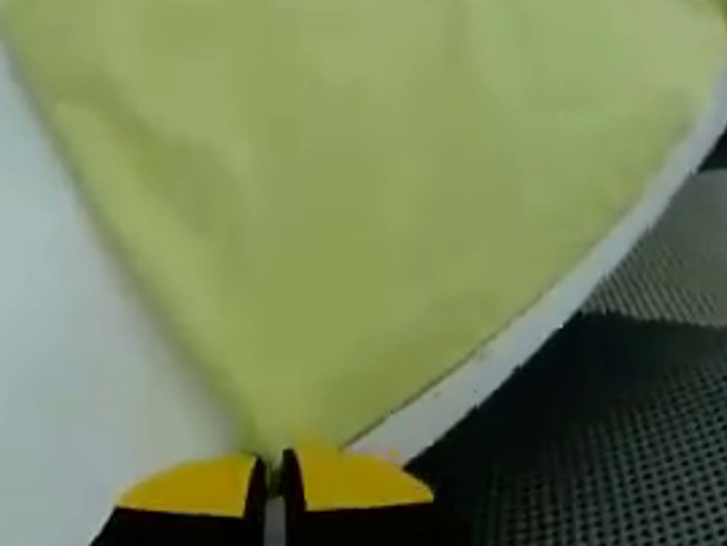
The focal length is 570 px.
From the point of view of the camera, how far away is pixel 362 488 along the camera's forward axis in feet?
0.32

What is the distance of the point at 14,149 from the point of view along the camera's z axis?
0.12 metres

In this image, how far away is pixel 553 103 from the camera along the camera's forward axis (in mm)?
188

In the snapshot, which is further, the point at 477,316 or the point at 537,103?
the point at 537,103

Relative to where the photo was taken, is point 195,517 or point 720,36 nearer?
point 195,517

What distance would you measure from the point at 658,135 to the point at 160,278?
0.20 meters

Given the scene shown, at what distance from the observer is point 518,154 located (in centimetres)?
17.7

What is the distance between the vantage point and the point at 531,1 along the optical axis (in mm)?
197

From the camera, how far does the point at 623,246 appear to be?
189 mm

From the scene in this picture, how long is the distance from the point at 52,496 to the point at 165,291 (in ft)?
0.18

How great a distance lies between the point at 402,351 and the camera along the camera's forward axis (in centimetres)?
14.9

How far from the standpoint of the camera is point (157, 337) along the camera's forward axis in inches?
4.91

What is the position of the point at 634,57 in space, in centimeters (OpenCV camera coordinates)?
(12.1, -8.8, 21.7)

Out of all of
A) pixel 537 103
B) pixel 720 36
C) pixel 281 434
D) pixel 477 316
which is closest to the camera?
pixel 281 434

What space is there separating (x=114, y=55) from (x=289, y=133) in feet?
0.17

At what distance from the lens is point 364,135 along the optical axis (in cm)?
15.5

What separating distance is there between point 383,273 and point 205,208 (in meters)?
0.05

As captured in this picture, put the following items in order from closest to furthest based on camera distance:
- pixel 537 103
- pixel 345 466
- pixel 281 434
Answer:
pixel 345 466, pixel 281 434, pixel 537 103

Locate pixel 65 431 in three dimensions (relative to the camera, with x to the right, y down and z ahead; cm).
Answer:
(-6.5, 3.8, 11.2)

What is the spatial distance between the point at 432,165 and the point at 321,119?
3.5 cm

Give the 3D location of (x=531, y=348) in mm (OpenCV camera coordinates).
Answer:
(51, 23, 166)

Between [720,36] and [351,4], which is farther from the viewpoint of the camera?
[720,36]

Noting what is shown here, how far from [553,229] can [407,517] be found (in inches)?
4.56
